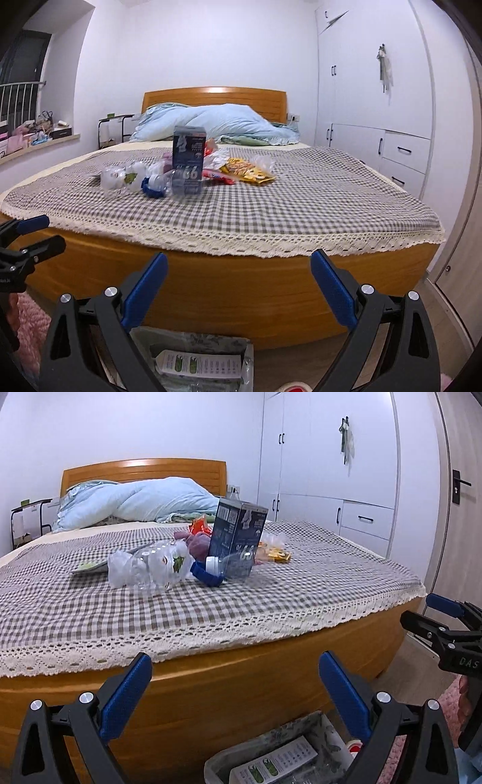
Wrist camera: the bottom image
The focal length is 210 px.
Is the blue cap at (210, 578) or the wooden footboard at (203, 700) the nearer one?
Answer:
The wooden footboard.
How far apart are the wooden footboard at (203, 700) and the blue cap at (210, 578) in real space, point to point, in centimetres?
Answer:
About 16.5 cm.
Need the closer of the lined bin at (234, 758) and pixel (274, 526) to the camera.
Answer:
The lined bin at (234, 758).
